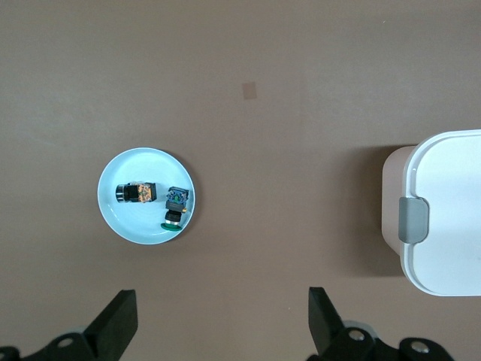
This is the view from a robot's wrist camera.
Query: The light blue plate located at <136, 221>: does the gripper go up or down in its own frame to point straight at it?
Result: down
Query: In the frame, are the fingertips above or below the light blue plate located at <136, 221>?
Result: below
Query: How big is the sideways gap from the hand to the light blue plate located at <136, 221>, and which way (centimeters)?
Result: 19.7 centimeters left
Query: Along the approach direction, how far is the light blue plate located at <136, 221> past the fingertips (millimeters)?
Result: 398 millimeters
